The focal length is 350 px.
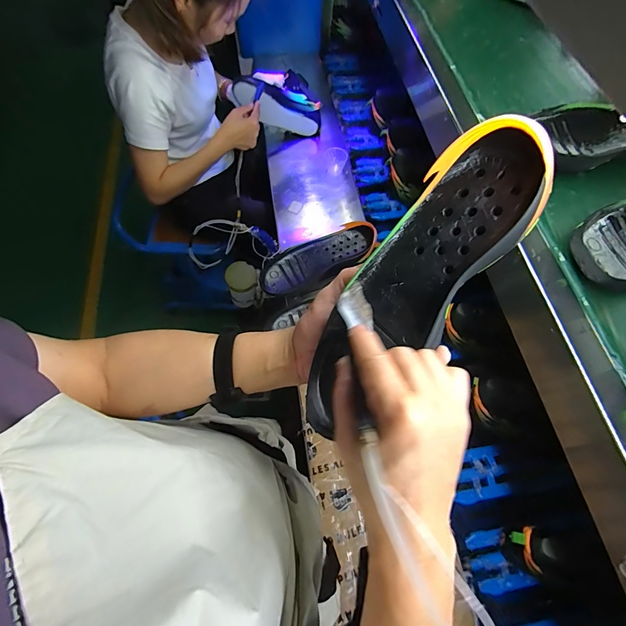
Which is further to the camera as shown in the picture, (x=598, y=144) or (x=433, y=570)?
(x=598, y=144)

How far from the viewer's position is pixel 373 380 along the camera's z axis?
229 mm

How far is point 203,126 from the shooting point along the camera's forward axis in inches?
37.43

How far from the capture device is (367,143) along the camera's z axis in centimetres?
114.5

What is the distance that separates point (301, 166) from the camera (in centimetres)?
104.8

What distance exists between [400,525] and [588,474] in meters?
0.72

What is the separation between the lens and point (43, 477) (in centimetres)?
19.6

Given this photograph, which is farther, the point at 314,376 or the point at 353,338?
the point at 314,376

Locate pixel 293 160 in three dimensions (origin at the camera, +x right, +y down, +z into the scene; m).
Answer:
(-0.059, -0.467, 1.066)

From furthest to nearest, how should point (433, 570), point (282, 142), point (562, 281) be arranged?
point (282, 142), point (562, 281), point (433, 570)

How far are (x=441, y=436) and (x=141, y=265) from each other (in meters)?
1.88

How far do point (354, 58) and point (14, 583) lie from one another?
5.383ft

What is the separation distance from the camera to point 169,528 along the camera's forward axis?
23.5 centimetres

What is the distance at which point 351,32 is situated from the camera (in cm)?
131.1

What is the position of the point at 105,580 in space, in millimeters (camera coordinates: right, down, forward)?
(-109, 140, 188)

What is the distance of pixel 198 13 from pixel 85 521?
857 millimetres

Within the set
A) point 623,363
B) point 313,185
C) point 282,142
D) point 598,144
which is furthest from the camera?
point 282,142

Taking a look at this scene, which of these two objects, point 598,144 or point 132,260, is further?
point 132,260

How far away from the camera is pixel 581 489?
0.70m

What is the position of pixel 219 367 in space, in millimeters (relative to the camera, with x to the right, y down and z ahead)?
(-101, 59, 381)

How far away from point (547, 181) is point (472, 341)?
58.3 centimetres

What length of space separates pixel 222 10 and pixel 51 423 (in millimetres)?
810

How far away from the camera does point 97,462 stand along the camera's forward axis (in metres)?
0.23
